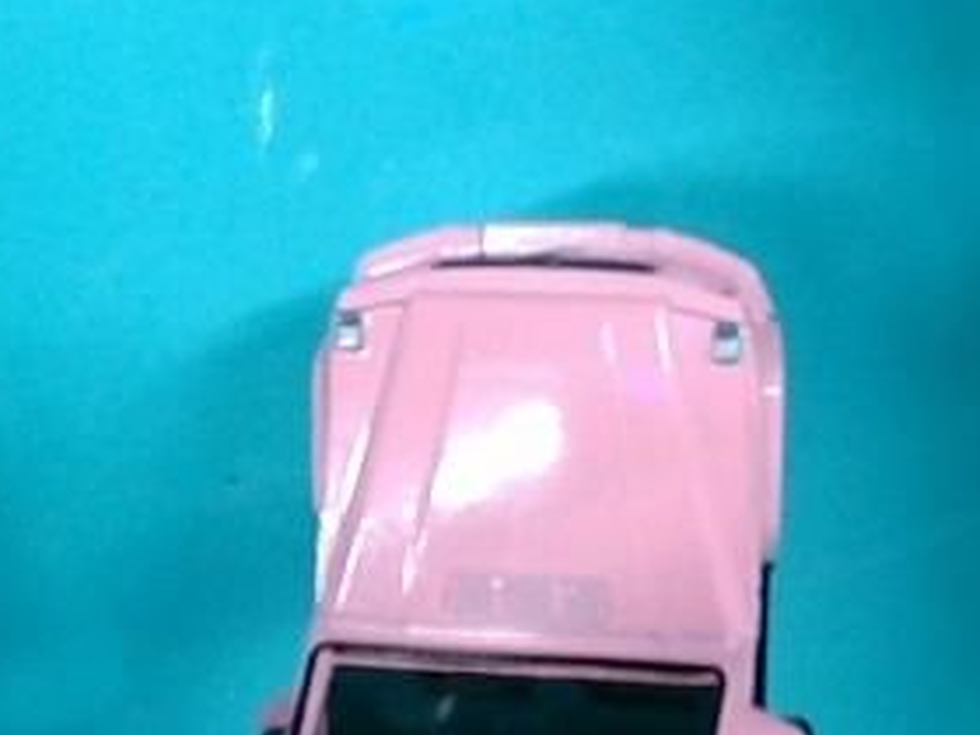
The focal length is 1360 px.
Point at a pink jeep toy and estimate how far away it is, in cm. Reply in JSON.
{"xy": [544, 397], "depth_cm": 14.0}
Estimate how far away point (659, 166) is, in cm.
19.5
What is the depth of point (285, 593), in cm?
20.3
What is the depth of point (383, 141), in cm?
18.9
